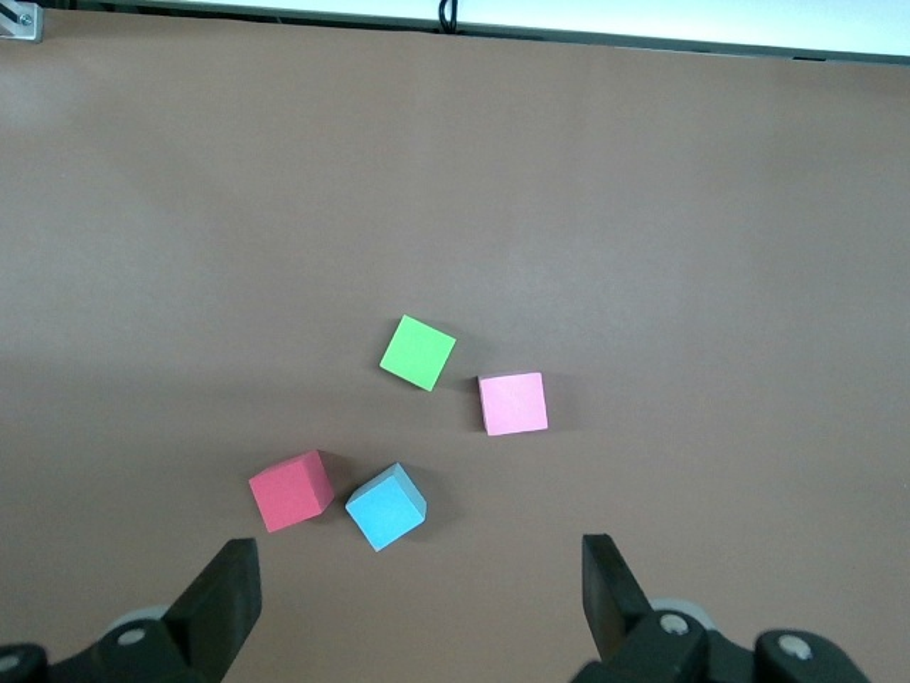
Q1. Which direction, left or right, do you sweep the light blue block at (387, 505) to get it farther from the gripper, as the camera sees it?
A1. left

Q2. If you slide a card upward over the picture from the bottom, which of the green block at (418, 349) or the light blue block at (387, 505) disappears sooner?
A2. the light blue block

